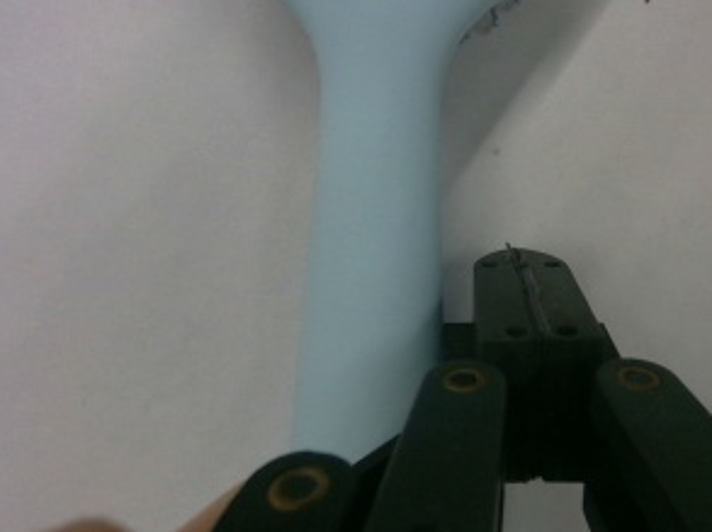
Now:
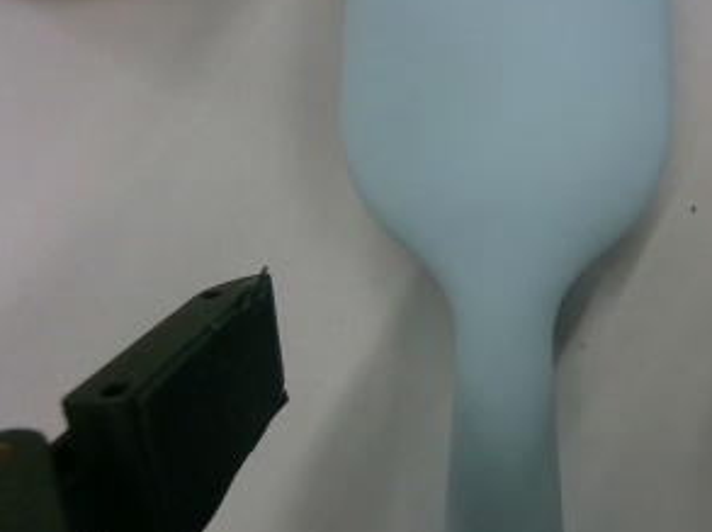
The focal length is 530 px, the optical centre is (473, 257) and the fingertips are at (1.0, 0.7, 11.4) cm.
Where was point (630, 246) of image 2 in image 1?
[562, 37]
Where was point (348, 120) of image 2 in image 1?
out of view
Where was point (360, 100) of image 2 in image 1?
out of view
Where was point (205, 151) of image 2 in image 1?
out of view
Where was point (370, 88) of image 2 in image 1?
out of view
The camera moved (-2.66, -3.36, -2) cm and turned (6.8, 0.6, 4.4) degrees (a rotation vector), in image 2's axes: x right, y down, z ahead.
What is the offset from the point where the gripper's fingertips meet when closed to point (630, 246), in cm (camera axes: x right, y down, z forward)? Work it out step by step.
Match in image 1: (562, 37)
Lens distortion: small
Corrected for the turn = (562, 37) rotated by (-6.8, -0.6, -4.4) degrees = (539, 102)
Parallax in y = 102 - 246 = -144 px
Pixels from centre = 102 - 257 = -155 px
Depth = (focal length · move down - pixels from centre · move ahead) / parallax = (530 · (-3.36) - (-155) · (-2)) / (-144) = (-1780.8 - 310) / (-144) = -2090.8 / (-144) = 14.5 cm
Right of the camera = (x - centre x) · depth / focal length = (630 - 473) · 14.5 / 530 = 4.3 cm
Down from the camera = (y - centre y) · depth / focal length = (246 - 257) · 14.5 / 530 = -0.3 cm
From the fingertips = (right, down, depth) - fingertips = (4.3, -0.3, 14.5) - (1.0, 0.7, 11.4) = (3.3, -1.0, 3.1) cm
Between the fingers? no
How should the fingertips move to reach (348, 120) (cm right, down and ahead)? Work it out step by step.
Match in image 1: out of view, so can't triangulate
Depth by eye ≈ 10.7 cm
Right of the camera = (x - centre x) · depth / focal length = (348 - 473) · 10.7 / 530 = -2.5 cm
Down from the camera = (y - centre y) · depth / focal length = (120 - 257) · 10.7 / 530 = -2.8 cm
From the fingertips = (right, down, depth) - fingertips = (-2.5, -2.8, 10.7) - (1.0, 0.7, 11.4) = (-3.5, -3.5, -0.7) cm
Between the fingers? no
